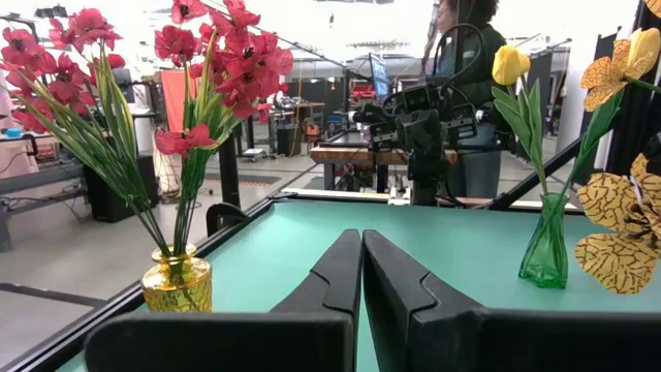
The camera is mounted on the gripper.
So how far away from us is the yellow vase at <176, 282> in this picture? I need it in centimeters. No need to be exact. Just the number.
35
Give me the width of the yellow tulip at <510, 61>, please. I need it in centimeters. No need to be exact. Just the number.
4
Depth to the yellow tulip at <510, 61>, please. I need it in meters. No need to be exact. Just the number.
0.42
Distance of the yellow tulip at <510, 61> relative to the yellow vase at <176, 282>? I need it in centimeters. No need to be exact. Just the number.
48
